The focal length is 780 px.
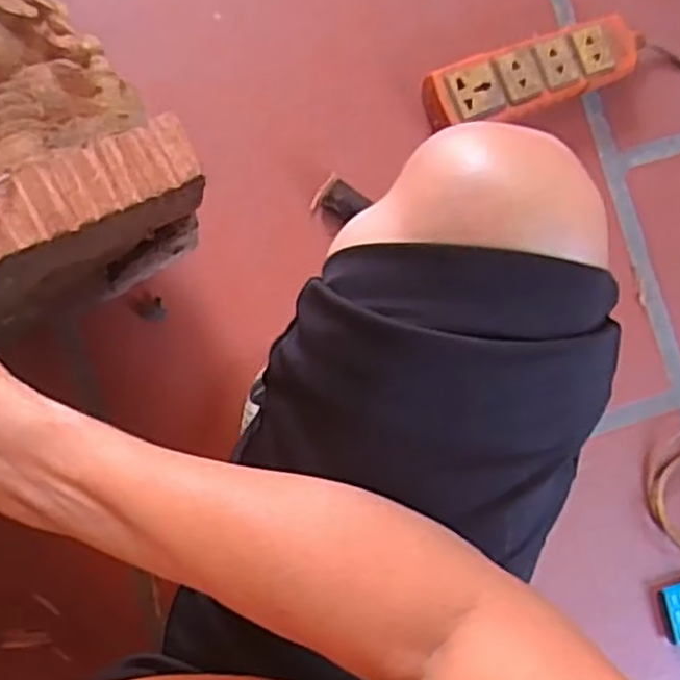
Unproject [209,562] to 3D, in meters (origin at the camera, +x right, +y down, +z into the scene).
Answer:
(-0.055, 0.095, 0.325)

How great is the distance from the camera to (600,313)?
34.5 centimetres

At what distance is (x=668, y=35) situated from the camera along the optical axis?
78.4 cm

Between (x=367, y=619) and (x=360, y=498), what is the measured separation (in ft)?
0.168

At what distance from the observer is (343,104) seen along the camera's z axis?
27.81 inches

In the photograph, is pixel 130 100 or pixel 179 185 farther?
pixel 130 100

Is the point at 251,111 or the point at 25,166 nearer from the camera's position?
the point at 25,166

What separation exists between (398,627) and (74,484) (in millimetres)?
150

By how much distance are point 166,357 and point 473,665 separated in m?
0.438

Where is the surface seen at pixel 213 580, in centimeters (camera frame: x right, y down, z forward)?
(-5.4, 10.3, 32.5)

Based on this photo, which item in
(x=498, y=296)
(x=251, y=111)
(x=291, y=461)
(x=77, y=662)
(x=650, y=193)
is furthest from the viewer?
(x=650, y=193)

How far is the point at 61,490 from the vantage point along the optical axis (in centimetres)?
33.1

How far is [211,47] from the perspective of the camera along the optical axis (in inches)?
27.47

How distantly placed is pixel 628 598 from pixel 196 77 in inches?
24.23

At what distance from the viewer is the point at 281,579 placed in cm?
32.1

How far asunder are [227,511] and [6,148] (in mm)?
259

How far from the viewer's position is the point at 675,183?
0.771 metres

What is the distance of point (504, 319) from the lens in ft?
1.067

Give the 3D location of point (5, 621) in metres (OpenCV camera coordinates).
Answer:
(-0.267, 0.224, 0.601)

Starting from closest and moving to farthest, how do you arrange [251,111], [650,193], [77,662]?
1. [77,662]
2. [251,111]
3. [650,193]

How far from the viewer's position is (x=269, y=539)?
0.323 metres

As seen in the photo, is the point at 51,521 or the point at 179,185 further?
the point at 179,185

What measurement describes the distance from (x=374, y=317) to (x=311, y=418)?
5.4 centimetres
